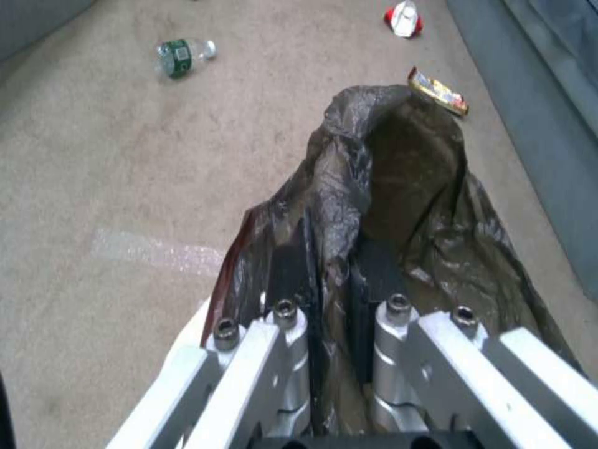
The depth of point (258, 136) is 78 cm.
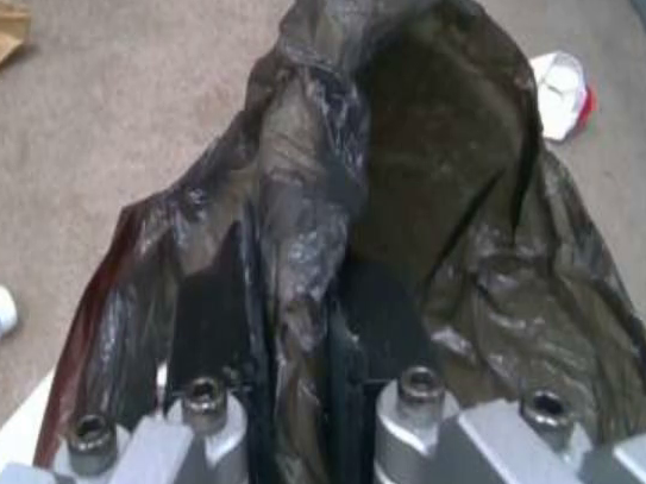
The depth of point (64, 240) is 60 cm.
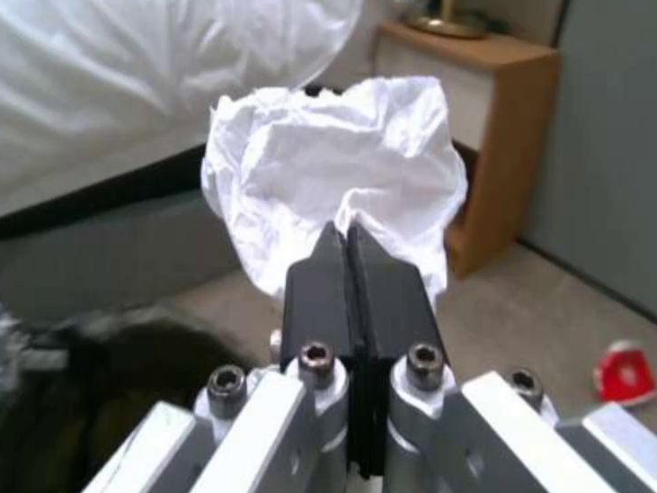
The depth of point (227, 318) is 103 cm.
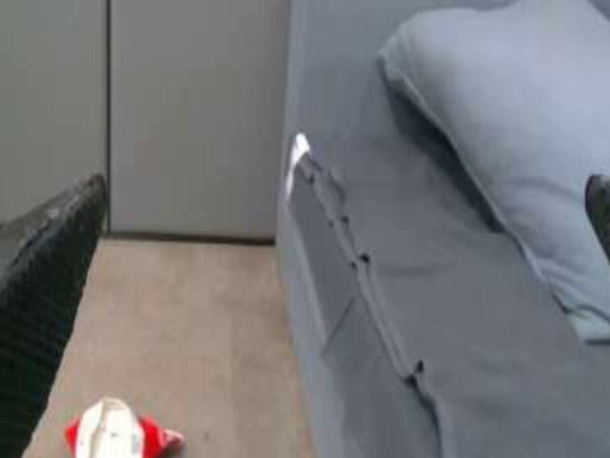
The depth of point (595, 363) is 52 cm.
